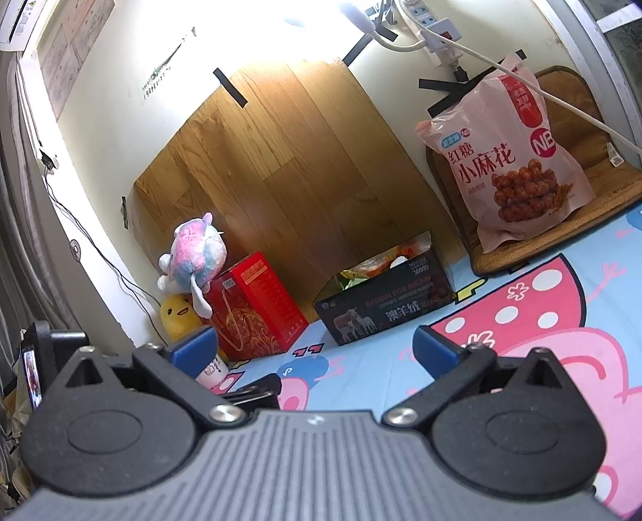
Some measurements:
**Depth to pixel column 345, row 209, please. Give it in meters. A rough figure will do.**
0.55 meters

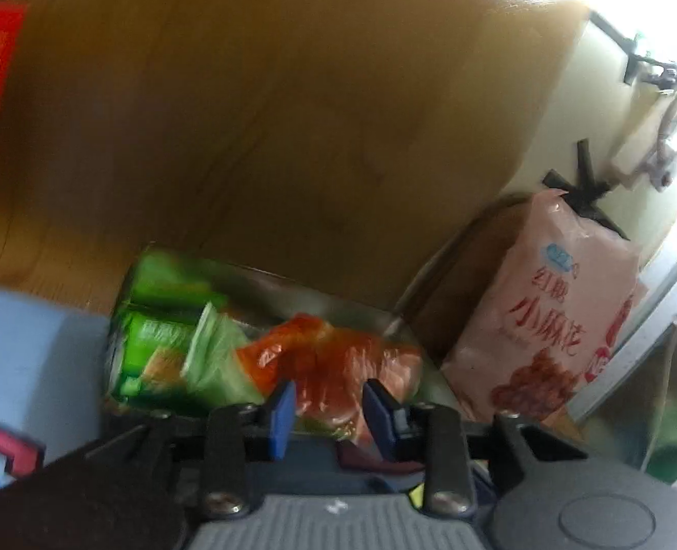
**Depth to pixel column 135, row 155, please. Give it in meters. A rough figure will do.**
0.22 meters

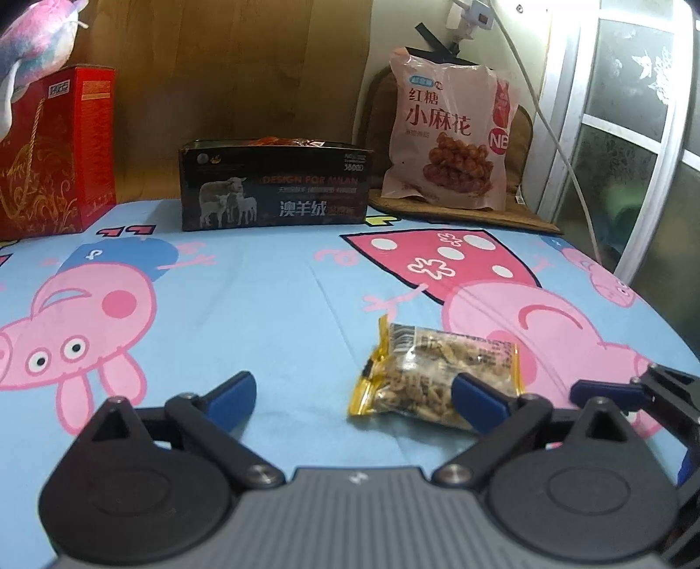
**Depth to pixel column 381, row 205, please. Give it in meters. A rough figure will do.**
0.42 meters

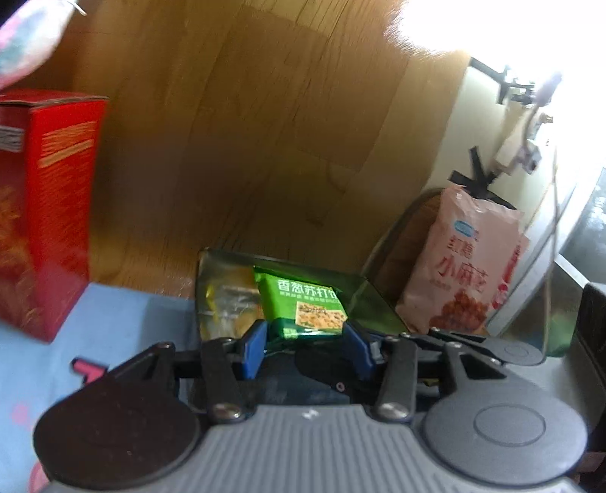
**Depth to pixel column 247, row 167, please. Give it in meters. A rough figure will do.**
0.27 meters

